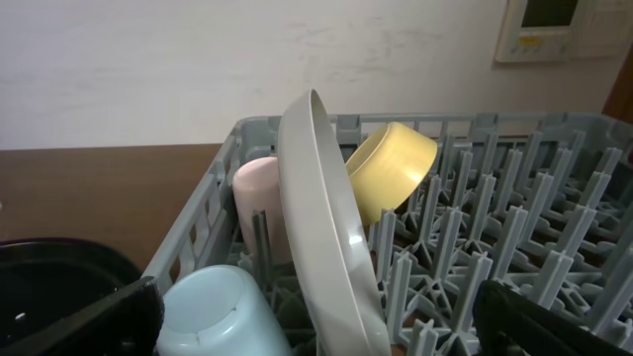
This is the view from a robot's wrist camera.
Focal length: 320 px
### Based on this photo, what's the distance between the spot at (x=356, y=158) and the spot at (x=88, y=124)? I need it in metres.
0.539

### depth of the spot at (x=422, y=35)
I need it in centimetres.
52.9

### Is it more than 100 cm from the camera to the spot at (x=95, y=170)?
No.

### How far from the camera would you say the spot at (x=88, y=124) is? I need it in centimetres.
59.8

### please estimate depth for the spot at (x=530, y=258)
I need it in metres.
0.326

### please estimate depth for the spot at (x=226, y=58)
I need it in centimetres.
54.5

